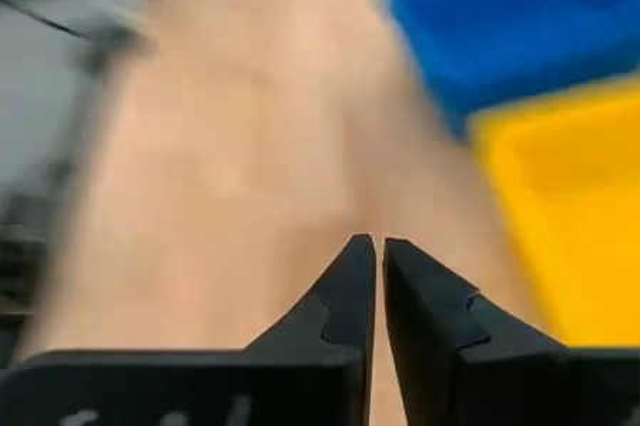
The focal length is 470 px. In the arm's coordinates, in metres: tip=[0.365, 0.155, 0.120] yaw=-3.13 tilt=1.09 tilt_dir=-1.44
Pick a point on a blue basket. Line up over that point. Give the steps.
Blue basket: at (536, 14)
Spot straight below the gripper: (427, 404)
Gap right in the picture ≈ 0.110 m
Gap up in the picture ≈ 0.248 m
Picture right, in the arm's axes = (cos(yaw), sin(yaw)) = (cos(-3.13), sin(-3.13)) = (-1.000, -0.012)
Picture up, in the arm's axes = (-sin(yaw), cos(yaw)) = (0.012, -1.000)
Move = gap right × picture right + gap up × picture up = 0.110 × (-1.000, -0.012) + 0.248 × (0.012, -1.000) = (-0.107, -0.249) m
New position = tip + move = (0.365, 0.155) + (-0.107, -0.249) = (0.258, -0.094) m
Length of the move = √((-0.107)² + (-0.249)²) = 0.271 m
Lined up already (within 0.02 m)? 0.271 ≥ 0.02, so no
